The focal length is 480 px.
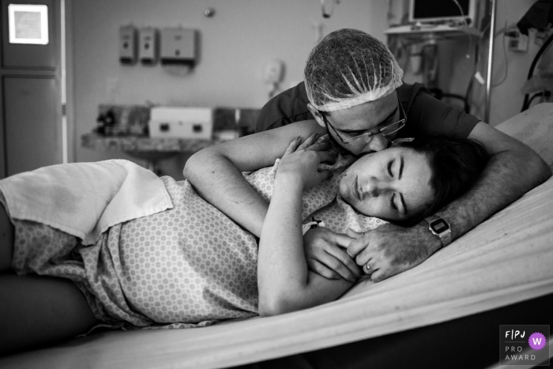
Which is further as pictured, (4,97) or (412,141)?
(4,97)

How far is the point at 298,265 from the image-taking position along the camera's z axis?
40.7 inches

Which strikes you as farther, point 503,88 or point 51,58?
point 51,58

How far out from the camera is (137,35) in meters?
4.02

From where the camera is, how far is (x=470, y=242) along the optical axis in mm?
1046

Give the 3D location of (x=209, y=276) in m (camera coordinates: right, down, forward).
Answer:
(-0.16, 0.21, 1.12)

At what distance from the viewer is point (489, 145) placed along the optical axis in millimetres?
1479

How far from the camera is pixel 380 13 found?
3998 millimetres

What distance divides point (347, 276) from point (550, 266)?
420 mm

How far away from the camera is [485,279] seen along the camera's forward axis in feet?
2.76

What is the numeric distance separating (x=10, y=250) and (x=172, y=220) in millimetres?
360

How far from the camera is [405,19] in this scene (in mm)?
3582

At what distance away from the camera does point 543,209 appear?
104 cm

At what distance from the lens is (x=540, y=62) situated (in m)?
2.46

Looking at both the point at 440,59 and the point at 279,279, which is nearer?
the point at 279,279

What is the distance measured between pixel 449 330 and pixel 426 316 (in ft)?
0.19

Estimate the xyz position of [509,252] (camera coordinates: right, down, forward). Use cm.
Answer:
(43, 13, 89)

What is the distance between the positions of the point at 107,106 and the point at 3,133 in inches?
37.2

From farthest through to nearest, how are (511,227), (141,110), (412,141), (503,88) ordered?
1. (141,110)
2. (503,88)
3. (412,141)
4. (511,227)

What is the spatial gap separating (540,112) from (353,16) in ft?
8.52

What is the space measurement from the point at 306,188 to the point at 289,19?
3136 mm

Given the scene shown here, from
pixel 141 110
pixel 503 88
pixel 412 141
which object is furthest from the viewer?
pixel 141 110

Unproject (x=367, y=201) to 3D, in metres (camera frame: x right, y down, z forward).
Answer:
(0.24, 0.04, 1.26)
